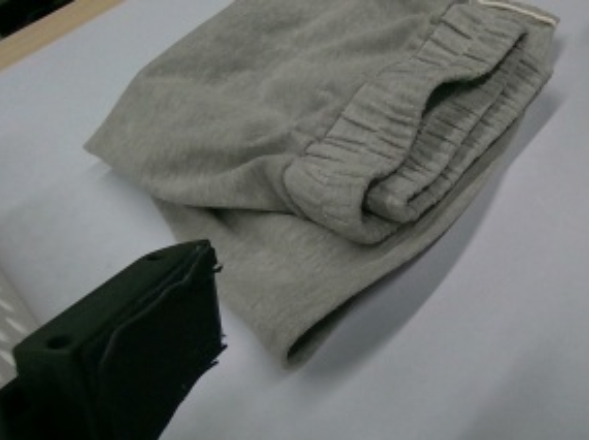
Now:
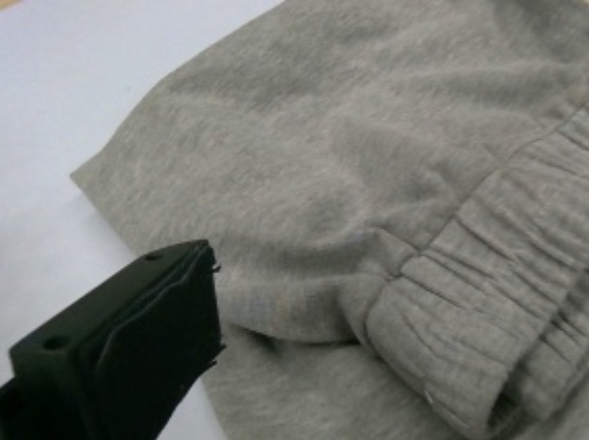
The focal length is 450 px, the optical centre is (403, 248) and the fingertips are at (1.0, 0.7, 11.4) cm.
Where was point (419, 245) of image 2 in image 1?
[318, 136]
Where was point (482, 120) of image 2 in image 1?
[365, 62]
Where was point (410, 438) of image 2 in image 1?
[325, 259]
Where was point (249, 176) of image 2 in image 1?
[204, 118]
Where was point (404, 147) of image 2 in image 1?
[307, 83]
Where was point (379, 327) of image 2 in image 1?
[291, 182]
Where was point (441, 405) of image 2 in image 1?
[332, 218]
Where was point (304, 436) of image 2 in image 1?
[258, 276]
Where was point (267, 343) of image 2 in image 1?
[226, 224]
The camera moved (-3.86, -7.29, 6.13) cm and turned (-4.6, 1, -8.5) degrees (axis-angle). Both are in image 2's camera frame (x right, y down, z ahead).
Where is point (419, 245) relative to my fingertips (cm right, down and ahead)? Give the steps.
Same point in image 1: (318, 136)
Lens distortion: small
Without the rotation = (318, 136) rotated by (4.6, -1, 8.5) degrees = (328, 84)
Parallax in y = 84 - 245 = -161 px
Pixels from centre = 84 - 248 = -164 px
Depth = (focal length * move down - pixels from centre * move ahead) / parallax = (450 * (-7.29) - (-164) * 6.13) / (-161) = (-3280.5 - (-1005.32)) / (-161) = -2275.18 / (-161) = 14.1 cm
Right of the camera = (x - centre x) * depth / focal length = (419 - 403) * 14.1 / 450 = 0.5 cm
Down from the camera = (y - centre y) * depth / focal length = (245 - 248) * 14.1 / 450 = -0.1 cm
From the fingertips = (right, down, depth) - fingertips = (0.5, -0.1, 14.1) - (1.0, 0.7, 11.4) = (-0.5, -0.8, 2.7) cm
Would closing now pinch that exact spot? no
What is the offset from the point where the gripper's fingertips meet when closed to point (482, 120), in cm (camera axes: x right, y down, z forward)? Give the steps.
Same point in image 1: (365, 62)
Lens distortion: small
Without the rotation = (365, 62) rotated by (4.6, -1, 8.5) degrees = (387, 14)
Parallax in y = 14 - 120 = -106 px
Pixels from centre = 14 - 248 = -234 px
Depth = (focal length * move down - pixels from centre * move ahead) / parallax = (450 * (-7.29) - (-234) * 6.13) / (-106) = (-3280.5 - (-1434.42)) / (-106) = -1846.08 / (-106) = 17.4 cm
Right of the camera = (x - centre x) * depth / focal length = (482 - 403) * 17.4 / 450 = 3.1 cm
Down from the camera = (y - centre y) * depth / focal length = (120 - 248) * 17.4 / 450 = -4.9 cm
From the fingertips = (right, down, depth) - fingertips = (3.1, -4.9, 17.4) - (1.0, 0.7, 11.4) = (2.1, -5.6, 6.0) cm
Would closing now pinch that exact spot? no
